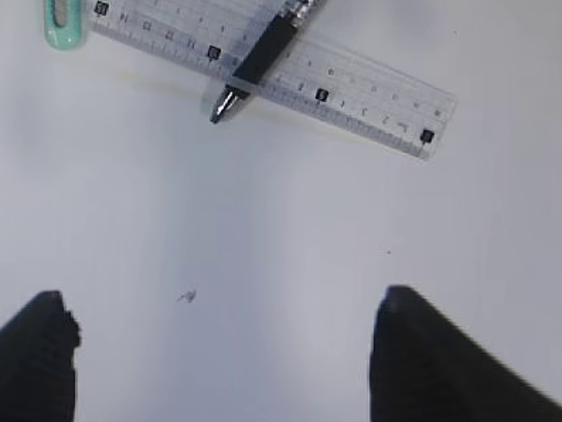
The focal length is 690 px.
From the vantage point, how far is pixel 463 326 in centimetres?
32.5

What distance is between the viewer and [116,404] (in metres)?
0.332

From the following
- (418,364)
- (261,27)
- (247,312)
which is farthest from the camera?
(247,312)

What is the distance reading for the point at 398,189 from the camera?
313 millimetres

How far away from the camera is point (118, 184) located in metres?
0.313

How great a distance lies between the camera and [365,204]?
1.031 feet

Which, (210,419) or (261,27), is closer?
(261,27)

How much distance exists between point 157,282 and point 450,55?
165 mm

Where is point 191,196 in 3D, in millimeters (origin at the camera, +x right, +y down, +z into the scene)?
(-40, -7, 313)

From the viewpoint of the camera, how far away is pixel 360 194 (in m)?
0.313

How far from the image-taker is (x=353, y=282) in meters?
0.321

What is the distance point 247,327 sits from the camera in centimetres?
32.5

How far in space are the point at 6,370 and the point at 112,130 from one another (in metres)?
0.231

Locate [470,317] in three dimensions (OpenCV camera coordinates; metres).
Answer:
(0.084, 0.047, 0.324)

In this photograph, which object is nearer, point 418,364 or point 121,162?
point 418,364

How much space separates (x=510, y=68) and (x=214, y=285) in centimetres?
16.0

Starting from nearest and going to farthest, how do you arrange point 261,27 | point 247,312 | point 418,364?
point 418,364 < point 261,27 < point 247,312

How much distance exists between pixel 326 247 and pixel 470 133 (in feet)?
0.262

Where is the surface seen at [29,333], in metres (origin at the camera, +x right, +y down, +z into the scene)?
(-0.036, 0.017, 0.097)

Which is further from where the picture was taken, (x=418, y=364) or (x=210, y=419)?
(x=210, y=419)

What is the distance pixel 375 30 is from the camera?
0.300m

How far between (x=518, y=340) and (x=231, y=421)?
0.135 m

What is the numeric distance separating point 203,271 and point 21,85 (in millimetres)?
118
